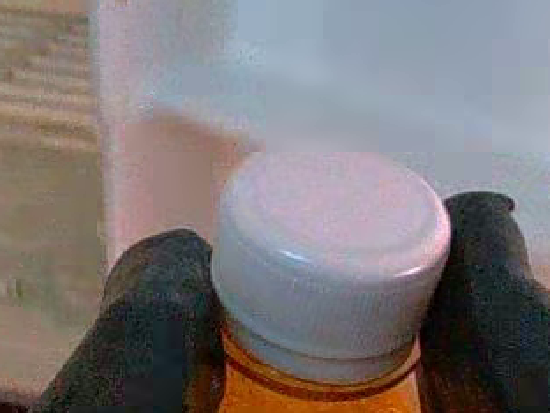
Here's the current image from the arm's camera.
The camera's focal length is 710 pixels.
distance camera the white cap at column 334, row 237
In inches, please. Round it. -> ~3 inches
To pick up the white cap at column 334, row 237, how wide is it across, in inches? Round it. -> ~1 inch
